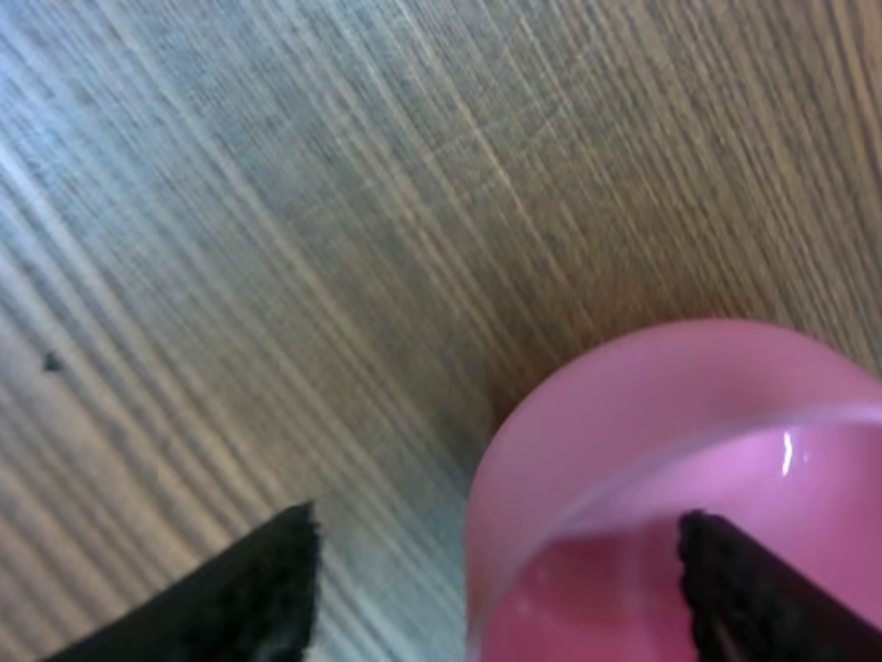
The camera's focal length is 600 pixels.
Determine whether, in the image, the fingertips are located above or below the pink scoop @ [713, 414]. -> Below
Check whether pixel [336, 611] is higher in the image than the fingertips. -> No
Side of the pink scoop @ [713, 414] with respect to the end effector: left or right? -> Right
